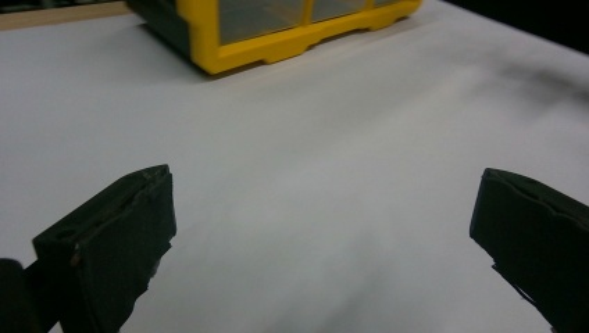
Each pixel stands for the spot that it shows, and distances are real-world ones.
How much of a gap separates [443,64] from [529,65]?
143 mm

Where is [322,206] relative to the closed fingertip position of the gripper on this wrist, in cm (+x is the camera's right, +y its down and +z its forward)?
(0.9, 1.8, 8.2)

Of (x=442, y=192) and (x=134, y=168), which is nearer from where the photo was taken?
(x=134, y=168)

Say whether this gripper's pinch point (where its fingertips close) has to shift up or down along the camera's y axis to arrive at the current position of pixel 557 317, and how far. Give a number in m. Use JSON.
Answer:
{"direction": "down", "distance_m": 0.026}

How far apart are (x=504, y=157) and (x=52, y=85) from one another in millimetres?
382

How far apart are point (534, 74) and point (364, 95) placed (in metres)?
0.271

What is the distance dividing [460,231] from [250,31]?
0.246 meters

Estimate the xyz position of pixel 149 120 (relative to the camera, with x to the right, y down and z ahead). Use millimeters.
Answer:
(-111, -36, 229)

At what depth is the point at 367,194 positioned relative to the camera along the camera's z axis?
0.208 metres

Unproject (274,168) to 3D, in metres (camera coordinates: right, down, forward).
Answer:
(-0.014, 0.001, 0.212)

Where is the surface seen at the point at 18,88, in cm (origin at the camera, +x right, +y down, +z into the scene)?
(-21.4, -6.1, 23.3)

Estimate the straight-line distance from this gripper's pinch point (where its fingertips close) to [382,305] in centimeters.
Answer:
8.6

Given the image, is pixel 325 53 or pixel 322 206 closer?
pixel 322 206

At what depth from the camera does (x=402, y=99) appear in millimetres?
303

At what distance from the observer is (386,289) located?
162 millimetres

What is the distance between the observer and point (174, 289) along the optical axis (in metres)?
0.147

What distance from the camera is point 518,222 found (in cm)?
7.3

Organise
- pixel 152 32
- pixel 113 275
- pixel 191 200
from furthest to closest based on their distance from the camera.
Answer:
pixel 152 32 > pixel 191 200 > pixel 113 275

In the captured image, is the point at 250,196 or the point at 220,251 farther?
the point at 250,196

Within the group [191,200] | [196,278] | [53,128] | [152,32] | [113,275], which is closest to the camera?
[113,275]

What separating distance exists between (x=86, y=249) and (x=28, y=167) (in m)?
0.180

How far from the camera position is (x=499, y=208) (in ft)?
0.258

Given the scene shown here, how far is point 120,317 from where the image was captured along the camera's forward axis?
6.4cm

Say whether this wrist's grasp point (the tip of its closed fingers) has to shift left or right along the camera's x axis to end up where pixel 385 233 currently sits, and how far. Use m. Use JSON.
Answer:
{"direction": "right", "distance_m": 0.047}

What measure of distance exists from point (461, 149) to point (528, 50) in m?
0.331

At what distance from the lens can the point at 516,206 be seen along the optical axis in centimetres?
7.4

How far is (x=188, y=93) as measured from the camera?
25.9 centimetres
